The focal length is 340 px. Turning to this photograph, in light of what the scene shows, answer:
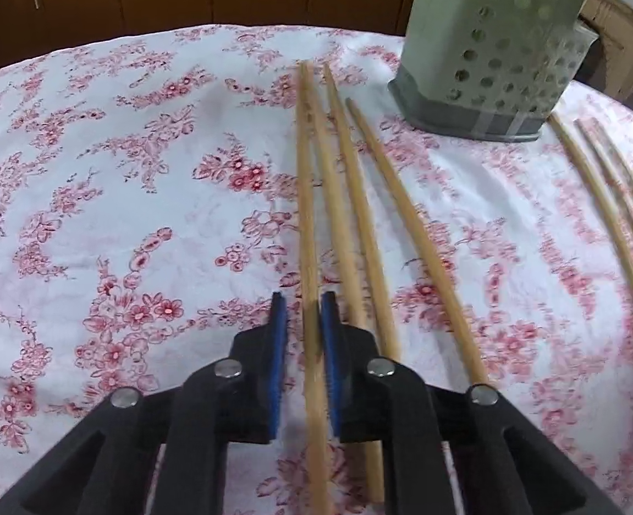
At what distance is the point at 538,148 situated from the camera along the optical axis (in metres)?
0.217

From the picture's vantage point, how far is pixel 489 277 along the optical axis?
151 mm

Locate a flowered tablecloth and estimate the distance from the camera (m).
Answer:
(85,193), 0.148 m

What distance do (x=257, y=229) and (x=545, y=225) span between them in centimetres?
17.1

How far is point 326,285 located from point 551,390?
0.400ft

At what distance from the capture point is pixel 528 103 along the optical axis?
0.183 m

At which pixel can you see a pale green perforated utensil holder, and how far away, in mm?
(492, 44), 144 mm

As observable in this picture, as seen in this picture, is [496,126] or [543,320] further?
[496,126]

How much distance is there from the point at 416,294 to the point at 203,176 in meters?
0.119

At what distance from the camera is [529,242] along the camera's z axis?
16.6 centimetres

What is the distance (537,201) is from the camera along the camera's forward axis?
0.184 m

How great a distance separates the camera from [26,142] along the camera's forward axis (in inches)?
6.38

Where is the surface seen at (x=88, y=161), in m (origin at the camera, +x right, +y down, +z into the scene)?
(-0.134, -0.053, 0.159)

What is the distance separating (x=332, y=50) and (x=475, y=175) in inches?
6.33

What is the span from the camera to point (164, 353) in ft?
0.386

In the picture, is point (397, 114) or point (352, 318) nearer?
point (352, 318)

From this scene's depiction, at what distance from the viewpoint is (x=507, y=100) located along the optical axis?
180 mm

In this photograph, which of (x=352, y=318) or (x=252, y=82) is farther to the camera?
(x=252, y=82)

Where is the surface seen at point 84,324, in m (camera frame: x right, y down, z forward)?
(-0.097, 0.031, 0.116)
